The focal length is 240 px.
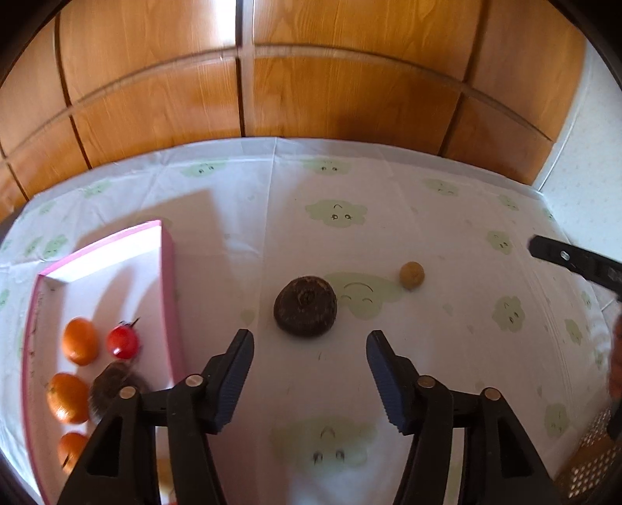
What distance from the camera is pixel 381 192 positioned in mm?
275

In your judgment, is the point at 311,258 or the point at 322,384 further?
the point at 311,258

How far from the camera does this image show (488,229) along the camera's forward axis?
265 mm

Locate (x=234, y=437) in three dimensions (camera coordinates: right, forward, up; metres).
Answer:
(-0.047, 0.118, -0.105)

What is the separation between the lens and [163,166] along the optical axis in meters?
0.285

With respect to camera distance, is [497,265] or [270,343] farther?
[497,265]

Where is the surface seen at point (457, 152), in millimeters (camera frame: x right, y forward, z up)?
(311, 384, 248)

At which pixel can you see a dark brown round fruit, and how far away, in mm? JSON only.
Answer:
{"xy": [305, 309], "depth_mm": 154}

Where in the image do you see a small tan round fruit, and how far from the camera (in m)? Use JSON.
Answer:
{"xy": [412, 275], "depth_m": 0.187}

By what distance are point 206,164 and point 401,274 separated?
0.283 meters

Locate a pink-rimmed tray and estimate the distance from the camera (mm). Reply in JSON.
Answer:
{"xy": [169, 295], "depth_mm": 155}

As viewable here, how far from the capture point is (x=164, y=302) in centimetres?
13.9

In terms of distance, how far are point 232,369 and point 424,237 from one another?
0.232m

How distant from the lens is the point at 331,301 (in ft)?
0.520

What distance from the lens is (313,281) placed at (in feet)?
0.544

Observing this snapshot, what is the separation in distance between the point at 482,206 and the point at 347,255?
0.268 metres

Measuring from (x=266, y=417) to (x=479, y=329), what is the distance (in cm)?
19.6

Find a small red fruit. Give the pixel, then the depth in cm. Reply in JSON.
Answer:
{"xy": [123, 342], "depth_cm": 12.1}

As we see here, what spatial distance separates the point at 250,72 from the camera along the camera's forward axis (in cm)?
26.5

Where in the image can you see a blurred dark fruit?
(117, 383)

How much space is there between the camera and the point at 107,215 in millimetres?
221

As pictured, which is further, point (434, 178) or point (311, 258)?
point (434, 178)
